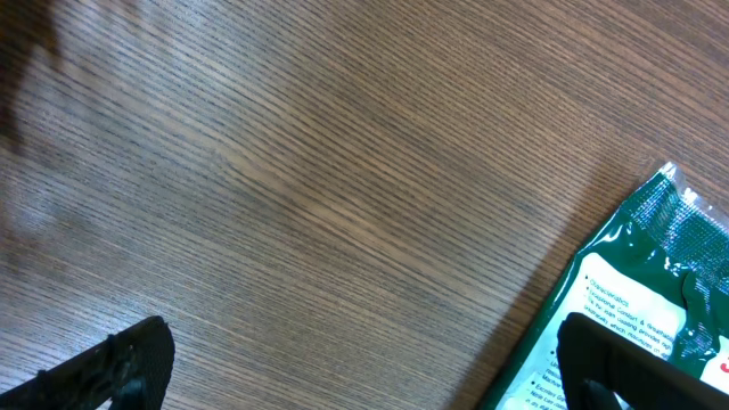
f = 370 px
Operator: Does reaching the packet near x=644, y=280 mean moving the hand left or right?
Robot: Right.
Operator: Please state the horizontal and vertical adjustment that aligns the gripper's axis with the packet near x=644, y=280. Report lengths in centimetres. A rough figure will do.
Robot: 13 cm right, then 3 cm down.
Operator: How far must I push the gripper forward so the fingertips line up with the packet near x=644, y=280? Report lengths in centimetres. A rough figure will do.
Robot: 7 cm.
